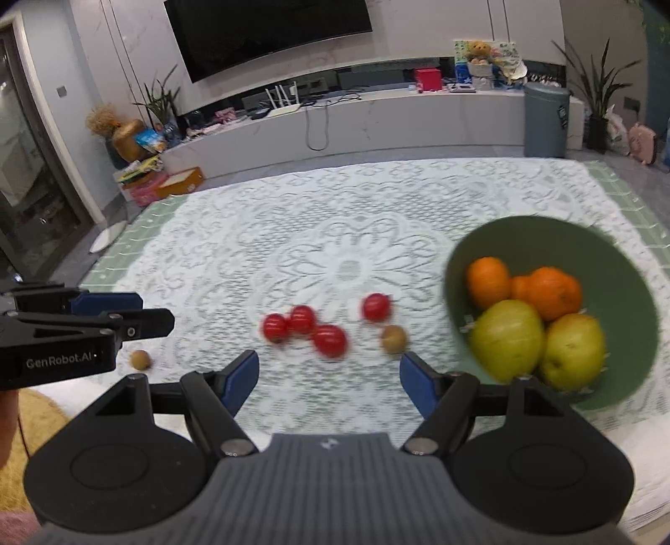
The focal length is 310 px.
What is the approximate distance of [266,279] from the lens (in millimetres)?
406

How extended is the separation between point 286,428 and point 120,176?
9.043ft

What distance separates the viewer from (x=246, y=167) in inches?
75.19

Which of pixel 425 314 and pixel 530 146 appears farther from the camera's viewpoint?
pixel 530 146

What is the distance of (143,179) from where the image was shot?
1.914 metres

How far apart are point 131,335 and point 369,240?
322 millimetres

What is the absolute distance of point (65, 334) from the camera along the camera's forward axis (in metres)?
0.105

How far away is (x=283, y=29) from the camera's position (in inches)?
53.59

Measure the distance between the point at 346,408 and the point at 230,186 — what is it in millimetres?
600

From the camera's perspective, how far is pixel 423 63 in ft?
4.878

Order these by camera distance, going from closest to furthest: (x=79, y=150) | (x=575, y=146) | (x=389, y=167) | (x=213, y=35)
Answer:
(x=389, y=167)
(x=575, y=146)
(x=213, y=35)
(x=79, y=150)

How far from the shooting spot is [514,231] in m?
0.260

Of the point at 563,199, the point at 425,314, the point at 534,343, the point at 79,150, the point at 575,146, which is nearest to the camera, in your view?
the point at 534,343

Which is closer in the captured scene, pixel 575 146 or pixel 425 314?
pixel 425 314

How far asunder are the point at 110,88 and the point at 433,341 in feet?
9.744

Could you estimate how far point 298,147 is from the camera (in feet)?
5.757

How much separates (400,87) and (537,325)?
1.845 meters

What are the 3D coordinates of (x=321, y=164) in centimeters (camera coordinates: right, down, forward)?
(-4.9, -66.6, 169.7)

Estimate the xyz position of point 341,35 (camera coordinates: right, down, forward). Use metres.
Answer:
(0.064, -1.376, 1.351)

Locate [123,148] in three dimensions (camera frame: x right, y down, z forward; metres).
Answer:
(-1.617, -1.047, 1.902)

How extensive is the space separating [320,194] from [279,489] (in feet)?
1.763

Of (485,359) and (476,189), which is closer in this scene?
(485,359)

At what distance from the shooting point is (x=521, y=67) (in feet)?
4.022
